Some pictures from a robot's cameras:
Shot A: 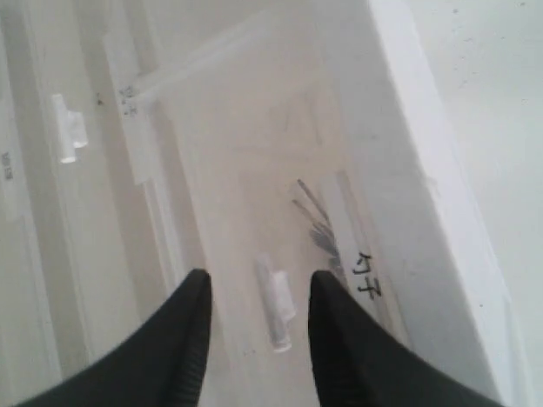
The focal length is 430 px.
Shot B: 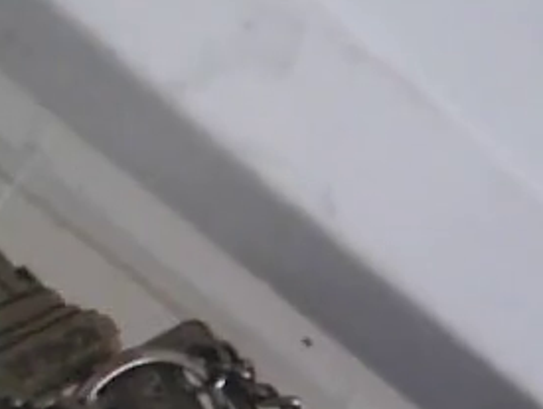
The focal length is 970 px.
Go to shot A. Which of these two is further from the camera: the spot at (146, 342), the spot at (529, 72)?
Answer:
the spot at (529, 72)
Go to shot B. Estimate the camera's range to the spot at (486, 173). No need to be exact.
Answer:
about 10 cm
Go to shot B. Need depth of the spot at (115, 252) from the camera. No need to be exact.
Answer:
about 33 cm
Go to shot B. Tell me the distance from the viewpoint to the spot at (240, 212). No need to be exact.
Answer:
about 10 cm
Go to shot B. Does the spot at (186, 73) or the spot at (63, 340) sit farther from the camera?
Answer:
the spot at (63, 340)
